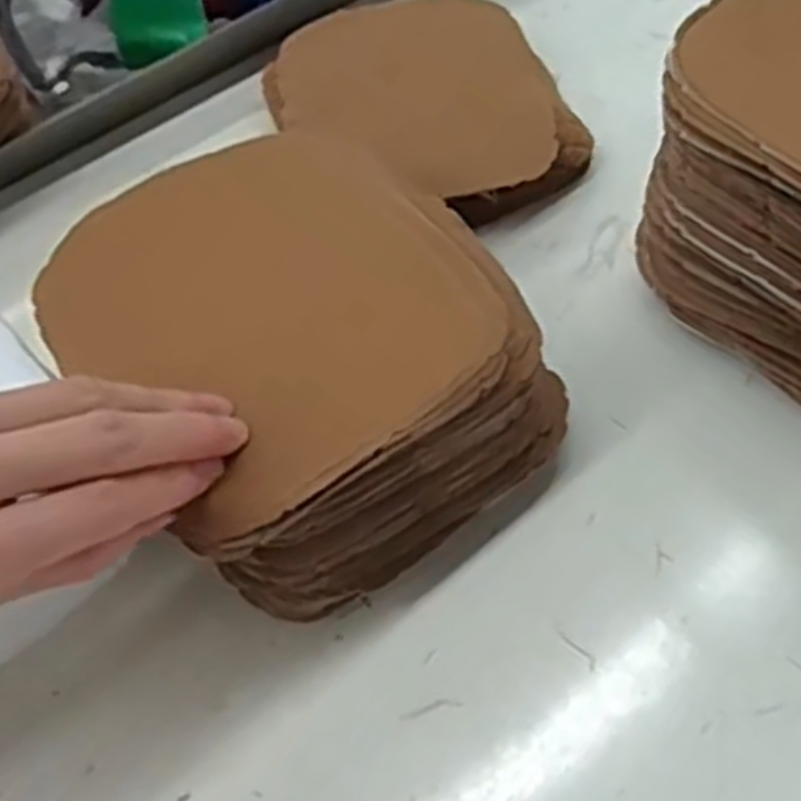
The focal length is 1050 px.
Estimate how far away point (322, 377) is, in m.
0.34
